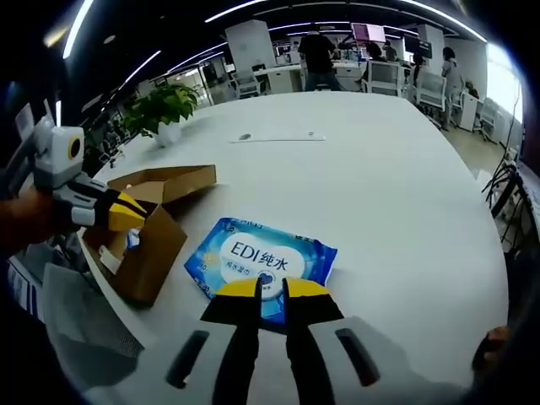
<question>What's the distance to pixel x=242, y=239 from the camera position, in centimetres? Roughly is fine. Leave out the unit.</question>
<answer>23</answer>
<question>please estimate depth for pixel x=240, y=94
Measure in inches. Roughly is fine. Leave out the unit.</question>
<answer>120</answer>
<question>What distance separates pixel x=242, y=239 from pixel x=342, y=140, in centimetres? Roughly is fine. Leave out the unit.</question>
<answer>36</answer>
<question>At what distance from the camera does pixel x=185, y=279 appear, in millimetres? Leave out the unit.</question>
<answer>240</answer>
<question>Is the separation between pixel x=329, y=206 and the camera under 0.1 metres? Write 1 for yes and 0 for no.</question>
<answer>0</answer>
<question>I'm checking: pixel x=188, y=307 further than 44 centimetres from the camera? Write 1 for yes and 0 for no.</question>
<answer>0</answer>
